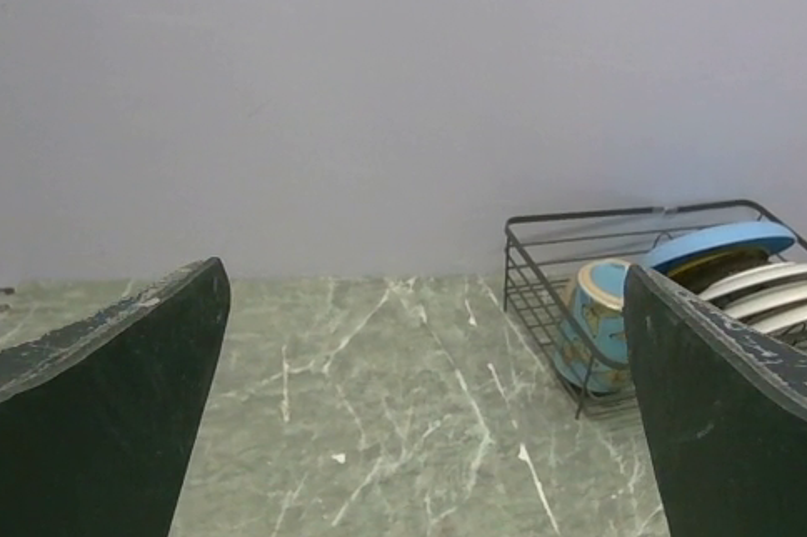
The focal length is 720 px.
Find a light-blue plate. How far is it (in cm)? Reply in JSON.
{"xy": [766, 235], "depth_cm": 81.7}
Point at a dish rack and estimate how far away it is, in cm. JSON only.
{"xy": [556, 240], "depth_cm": 94.0}
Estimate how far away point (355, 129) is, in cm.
79.8
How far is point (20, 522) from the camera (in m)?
0.079
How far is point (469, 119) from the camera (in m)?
0.825
